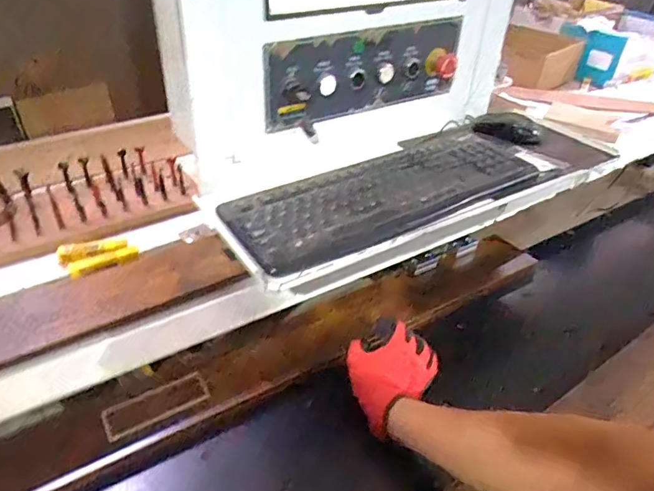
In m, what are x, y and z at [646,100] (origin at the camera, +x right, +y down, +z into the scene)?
(0.790, -0.362, 1.278)

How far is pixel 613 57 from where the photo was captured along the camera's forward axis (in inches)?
54.59

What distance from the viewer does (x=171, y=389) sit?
622 millimetres

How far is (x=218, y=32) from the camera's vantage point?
621 mm

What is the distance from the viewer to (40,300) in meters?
0.601

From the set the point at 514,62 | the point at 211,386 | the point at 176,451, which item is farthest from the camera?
the point at 514,62

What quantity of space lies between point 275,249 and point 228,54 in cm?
27.9

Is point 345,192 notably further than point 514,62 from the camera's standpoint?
No

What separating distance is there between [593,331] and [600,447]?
0.520 m

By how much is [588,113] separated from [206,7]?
0.943 m

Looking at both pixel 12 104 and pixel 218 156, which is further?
pixel 12 104

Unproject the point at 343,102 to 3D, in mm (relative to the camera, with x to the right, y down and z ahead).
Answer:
(24, -223, 772)

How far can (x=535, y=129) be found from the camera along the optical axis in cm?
85.5

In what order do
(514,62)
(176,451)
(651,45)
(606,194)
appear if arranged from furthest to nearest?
(606,194)
(651,45)
(514,62)
(176,451)

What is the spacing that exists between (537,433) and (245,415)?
33.6 cm

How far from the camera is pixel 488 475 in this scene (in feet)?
1.455

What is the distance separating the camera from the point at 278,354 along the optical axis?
70.2cm

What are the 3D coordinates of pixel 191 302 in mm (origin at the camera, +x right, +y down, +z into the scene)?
(-166, 69, 594)

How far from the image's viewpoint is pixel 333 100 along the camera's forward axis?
753 millimetres

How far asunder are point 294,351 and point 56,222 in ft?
1.352

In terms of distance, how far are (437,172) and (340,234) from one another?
0.697 ft

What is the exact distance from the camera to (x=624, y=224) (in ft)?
3.356

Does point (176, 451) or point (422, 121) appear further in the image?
point (422, 121)
